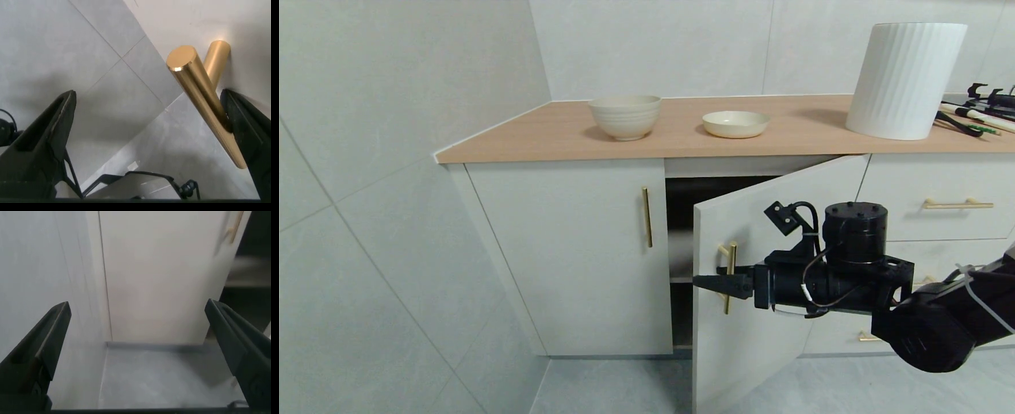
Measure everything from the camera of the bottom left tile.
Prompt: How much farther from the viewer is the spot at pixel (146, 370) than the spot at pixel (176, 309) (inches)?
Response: 5.1 inches

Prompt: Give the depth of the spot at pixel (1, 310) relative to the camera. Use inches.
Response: 6.9 inches

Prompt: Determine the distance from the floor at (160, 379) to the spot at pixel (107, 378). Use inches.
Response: 8.9 inches

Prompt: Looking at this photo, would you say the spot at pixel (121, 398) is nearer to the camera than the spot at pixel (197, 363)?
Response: yes

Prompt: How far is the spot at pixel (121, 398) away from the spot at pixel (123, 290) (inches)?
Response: 16.8 inches

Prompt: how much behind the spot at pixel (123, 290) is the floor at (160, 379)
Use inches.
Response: 6.0 inches

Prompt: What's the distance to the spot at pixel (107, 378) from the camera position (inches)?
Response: 30.7 inches

